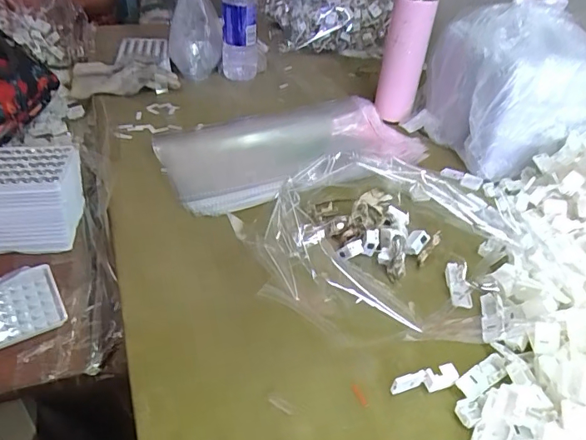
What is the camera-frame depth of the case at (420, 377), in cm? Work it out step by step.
Edge pixels: (390, 390), (458, 373)
Actual size parallel to the image plane ~ 5.8 cm
Size in the image = sqrt((458 - 390)**2 + (390 - 373)**2) = 70 px
Focal length ~ 470 px
Depth = focal length * actual size / size in the image = 470 * 5.8 / 70 = 38.9 cm
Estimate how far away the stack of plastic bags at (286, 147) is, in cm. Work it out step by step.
Edge pixels: (174, 188), (420, 140)
Actual size parallel to the image plane ~ 35.0 cm
Size in the image = sqrt((420 - 174)**2 + (188 - 140)**2) = 251 px
Depth = focal length * actual size / size in the image = 470 * 35.0 / 251 = 65.5 cm
